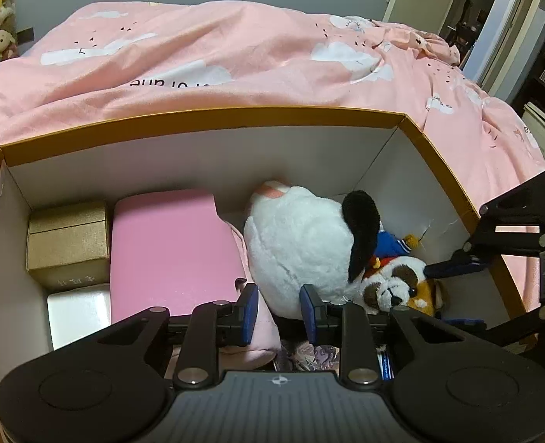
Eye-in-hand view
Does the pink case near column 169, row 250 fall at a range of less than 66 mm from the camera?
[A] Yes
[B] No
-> [B]
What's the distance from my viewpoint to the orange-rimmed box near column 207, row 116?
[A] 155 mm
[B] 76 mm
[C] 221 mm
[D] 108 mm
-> [A]
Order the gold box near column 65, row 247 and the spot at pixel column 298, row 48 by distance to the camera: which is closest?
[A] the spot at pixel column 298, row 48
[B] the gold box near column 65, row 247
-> [B]
